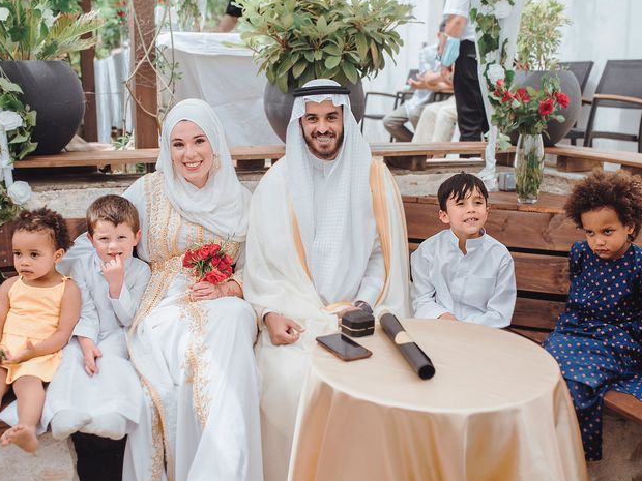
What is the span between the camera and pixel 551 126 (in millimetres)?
4681

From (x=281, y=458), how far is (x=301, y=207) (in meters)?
1.15

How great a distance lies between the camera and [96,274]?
309 cm

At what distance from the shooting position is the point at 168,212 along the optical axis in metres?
3.25

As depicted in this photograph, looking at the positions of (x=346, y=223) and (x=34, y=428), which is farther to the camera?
(x=346, y=223)

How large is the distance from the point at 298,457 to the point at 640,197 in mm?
1745

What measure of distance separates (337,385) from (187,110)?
1.69 m

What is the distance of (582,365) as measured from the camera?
2.73 m

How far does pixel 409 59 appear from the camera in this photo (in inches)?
378

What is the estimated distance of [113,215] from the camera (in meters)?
2.99

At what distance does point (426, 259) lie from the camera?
125 inches

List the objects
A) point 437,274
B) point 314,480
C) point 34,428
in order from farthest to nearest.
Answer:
point 437,274, point 34,428, point 314,480

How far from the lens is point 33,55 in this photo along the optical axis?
3.60m

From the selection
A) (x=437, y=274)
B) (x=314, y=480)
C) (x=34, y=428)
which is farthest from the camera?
(x=437, y=274)

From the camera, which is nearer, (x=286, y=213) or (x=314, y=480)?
(x=314, y=480)

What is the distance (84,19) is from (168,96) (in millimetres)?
1218

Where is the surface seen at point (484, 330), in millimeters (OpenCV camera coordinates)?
(606, 335, 2525)

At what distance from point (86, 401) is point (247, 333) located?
27.7 inches

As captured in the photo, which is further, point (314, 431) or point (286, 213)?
point (286, 213)

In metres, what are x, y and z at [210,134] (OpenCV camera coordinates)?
(-0.52, -0.50, 3.22)

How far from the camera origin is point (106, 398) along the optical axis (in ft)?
8.68

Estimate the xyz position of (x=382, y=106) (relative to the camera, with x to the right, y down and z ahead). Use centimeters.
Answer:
(97, -211, 1067)

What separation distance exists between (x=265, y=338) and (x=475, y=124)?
334 centimetres
